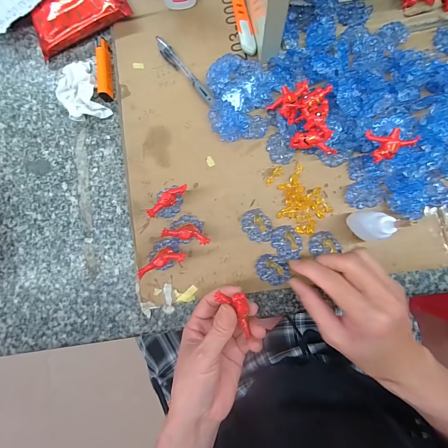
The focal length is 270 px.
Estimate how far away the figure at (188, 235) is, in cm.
29.6
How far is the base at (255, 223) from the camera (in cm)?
31.1
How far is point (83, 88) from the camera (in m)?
0.35
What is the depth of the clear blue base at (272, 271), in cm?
30.3
